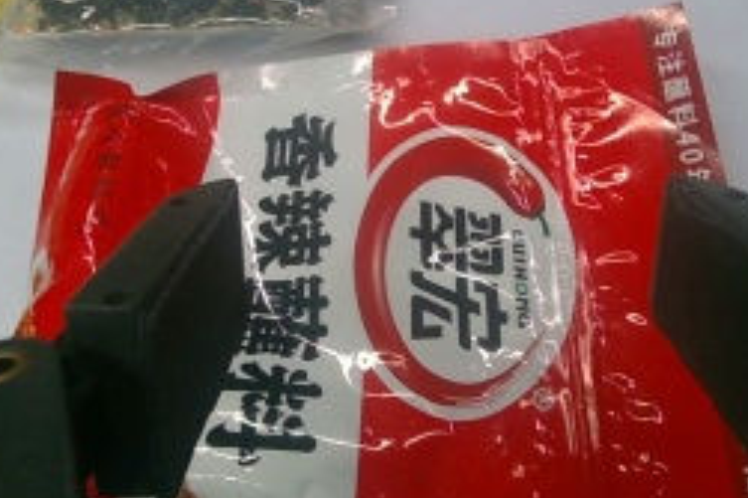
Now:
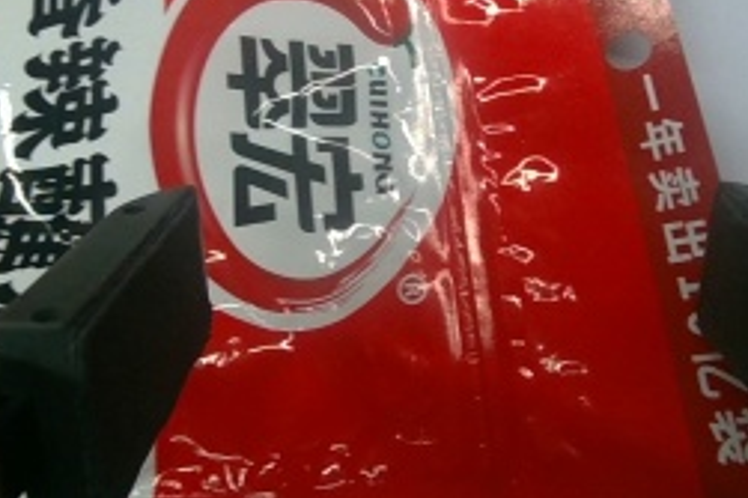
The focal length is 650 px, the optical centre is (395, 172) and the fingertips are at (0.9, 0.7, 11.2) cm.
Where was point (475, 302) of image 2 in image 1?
[587, 414]
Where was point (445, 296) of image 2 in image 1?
[566, 407]
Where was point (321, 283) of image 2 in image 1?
[475, 387]
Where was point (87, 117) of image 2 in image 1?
[307, 247]
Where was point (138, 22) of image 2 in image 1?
[347, 182]
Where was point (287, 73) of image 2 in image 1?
[452, 230]
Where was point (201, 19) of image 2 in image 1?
[393, 185]
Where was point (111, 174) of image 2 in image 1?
[325, 291]
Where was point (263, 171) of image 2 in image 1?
[433, 301]
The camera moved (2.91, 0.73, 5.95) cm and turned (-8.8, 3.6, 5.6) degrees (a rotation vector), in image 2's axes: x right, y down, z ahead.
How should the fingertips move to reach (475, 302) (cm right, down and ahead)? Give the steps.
Same point in image 1: (587, 414)
Lens distortion: small
With the camera's turn undone = (587, 414) rotated by (8.8, -3.6, -5.6) degrees = (553, 286)
Disparity in x = 553 - 475 = 78 px
Pixels from centre = 553 - 395 = 158 px
Depth = (focal length · move right - pixels from centre · move ahead) / disparity = (650 · 2.91 - 158 · 5.95) / 78 = (1891.5 - 940.1) / 78 = 951.4 / 78 = 12.2 cm
Right of the camera = (x - centre x) · depth / focal length = (475 - 395) · 12.2 / 650 = 1.5 cm
Down from the camera = (y - centre y) · depth / focal length = (302 - 172) · 12.2 / 650 = 2.4 cm
From the fingertips = (right, down, depth) - fingertips = (1.5, 2.4, 12.2) - (0.9, 0.7, 11.2) = (0.6, 1.7, 1.0) cm
Between the fingers? no
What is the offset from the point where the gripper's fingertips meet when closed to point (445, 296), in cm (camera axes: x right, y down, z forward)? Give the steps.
Same point in image 1: (566, 407)
Lens distortion: small
With the camera's turn undone = (566, 407) rotated by (8.8, -3.6, -5.6) degrees = (533, 282)
Disparity in x = 533 - 445 = 88 px
Pixels from centre = 533 - 395 = 138 px
Depth = (focal length · move right - pixels from centre · move ahead) / disparity = (650 · 2.91 - 138 · 5.95) / 88 = (1891.5 - 821.1) / 88 = 1070.4 / 88 = 12.2 cm
Right of the camera = (x - centre x) · depth / focal length = (445 - 395) · 12.2 / 650 = 0.9 cm
Down from the camera = (y - centre y) · depth / focal length = (296 - 172) · 12.2 / 650 = 2.3 cm
From the fingertips = (right, down, depth) - fingertips = (0.9, 2.3, 12.2) - (0.9, 0.7, 11.2) = (0.0, 1.6, 1.0) cm
Between the fingers? no
